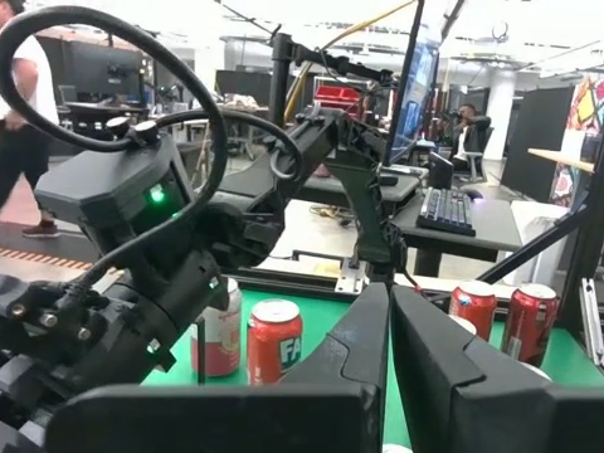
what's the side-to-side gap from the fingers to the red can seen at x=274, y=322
Left 98 millimetres
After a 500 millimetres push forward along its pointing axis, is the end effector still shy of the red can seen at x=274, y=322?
No
